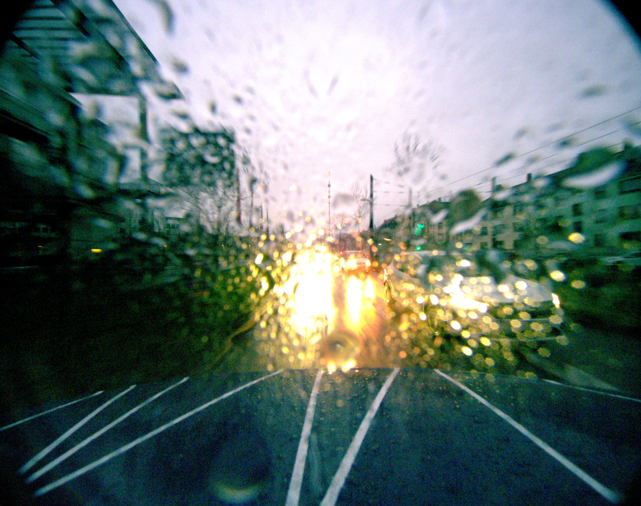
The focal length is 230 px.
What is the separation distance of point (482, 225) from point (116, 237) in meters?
59.2

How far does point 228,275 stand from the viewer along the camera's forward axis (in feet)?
48.4

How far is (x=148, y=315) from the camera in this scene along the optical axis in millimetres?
5289

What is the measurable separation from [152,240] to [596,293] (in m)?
24.6

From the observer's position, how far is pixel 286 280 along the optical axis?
12306mm

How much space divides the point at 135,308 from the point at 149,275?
11.9m

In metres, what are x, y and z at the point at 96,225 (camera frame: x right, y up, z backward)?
(-15.18, 2.03, -15.17)

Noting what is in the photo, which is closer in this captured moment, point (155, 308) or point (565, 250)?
point (155, 308)

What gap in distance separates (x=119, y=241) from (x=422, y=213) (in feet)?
244

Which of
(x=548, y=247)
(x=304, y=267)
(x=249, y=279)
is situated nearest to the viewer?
(x=249, y=279)

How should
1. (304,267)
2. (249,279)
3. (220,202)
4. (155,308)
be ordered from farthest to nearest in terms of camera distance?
1. (304,267)
2. (220,202)
3. (249,279)
4. (155,308)

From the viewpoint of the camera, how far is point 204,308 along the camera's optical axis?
606cm

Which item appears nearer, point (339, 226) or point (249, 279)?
point (249, 279)

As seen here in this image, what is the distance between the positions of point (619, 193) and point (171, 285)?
47.3 meters

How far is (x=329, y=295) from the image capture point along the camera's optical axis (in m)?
8.55

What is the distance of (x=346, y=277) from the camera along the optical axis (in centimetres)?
1668

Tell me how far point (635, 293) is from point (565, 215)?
123 ft

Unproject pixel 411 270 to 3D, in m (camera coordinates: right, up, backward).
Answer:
(2.37, -0.39, -5.93)

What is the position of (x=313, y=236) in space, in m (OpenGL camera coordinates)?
(-0.59, 1.40, -16.96)

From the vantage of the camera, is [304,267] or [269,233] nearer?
[304,267]

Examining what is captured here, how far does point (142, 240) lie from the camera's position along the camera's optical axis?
16.8 metres

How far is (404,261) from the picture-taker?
18.8 feet

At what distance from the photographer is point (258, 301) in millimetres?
6888
